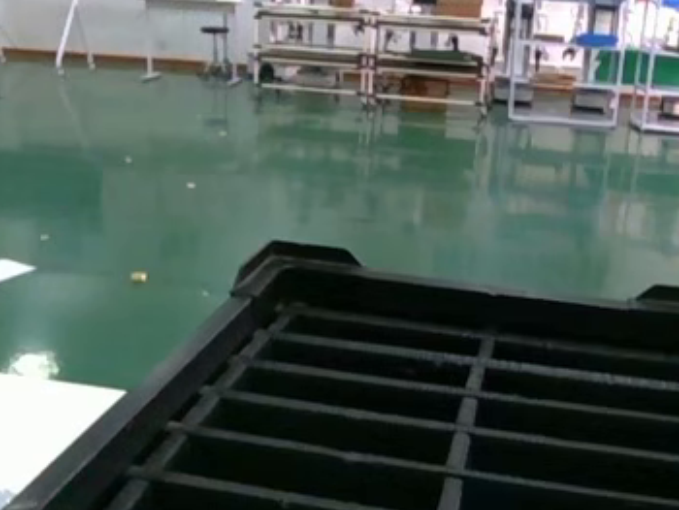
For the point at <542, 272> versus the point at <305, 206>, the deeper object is the point at <305, 206>.
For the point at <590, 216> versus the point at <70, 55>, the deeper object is the point at <70, 55>.
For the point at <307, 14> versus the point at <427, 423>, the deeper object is the point at <307, 14>.
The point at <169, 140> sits 4.78 metres from the camera.
